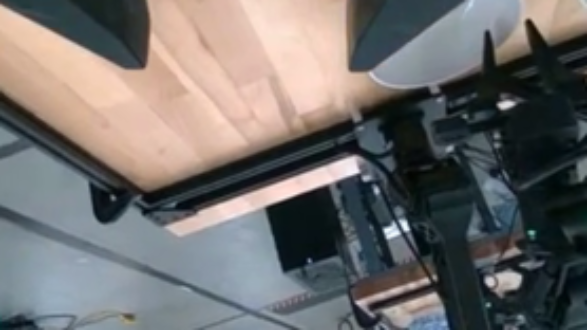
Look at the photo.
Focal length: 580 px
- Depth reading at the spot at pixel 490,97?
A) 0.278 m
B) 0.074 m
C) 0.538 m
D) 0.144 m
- C
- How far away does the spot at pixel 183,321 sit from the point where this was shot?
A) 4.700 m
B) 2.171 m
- A
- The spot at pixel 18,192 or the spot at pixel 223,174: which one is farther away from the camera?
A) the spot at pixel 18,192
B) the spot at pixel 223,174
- A
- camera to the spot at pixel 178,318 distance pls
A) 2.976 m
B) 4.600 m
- B
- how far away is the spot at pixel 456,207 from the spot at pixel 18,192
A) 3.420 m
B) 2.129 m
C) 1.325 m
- B
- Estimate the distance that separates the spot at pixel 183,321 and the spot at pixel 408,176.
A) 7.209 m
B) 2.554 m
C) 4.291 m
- C
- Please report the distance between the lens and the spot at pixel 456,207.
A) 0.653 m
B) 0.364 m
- A
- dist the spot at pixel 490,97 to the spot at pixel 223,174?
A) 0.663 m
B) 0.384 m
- B
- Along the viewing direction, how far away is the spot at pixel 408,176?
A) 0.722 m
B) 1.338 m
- A
